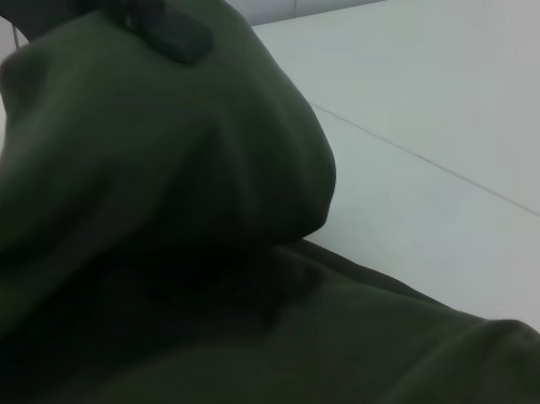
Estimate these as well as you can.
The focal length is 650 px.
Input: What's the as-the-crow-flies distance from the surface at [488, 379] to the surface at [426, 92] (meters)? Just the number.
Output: 0.413
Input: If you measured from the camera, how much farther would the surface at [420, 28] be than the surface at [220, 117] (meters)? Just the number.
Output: 0.566
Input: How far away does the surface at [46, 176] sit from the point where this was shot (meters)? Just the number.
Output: 0.275
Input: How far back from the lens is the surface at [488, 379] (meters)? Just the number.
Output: 0.295
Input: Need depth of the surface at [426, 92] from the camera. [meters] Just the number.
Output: 0.658
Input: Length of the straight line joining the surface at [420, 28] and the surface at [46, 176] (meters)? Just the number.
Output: 0.694
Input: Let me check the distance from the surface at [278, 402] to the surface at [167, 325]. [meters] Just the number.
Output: 0.075
